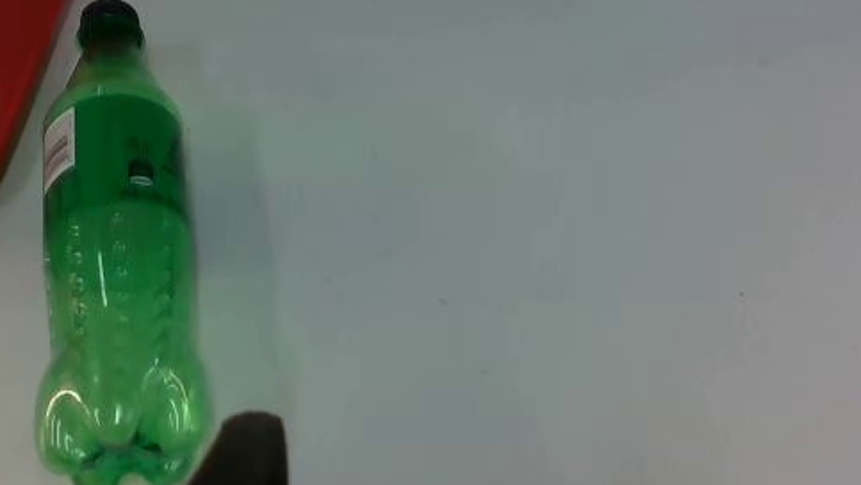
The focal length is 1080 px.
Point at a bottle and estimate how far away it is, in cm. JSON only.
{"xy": [123, 394], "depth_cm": 38.2}
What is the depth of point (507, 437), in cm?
41.4
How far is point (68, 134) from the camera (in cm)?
44.7
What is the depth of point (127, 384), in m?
0.38
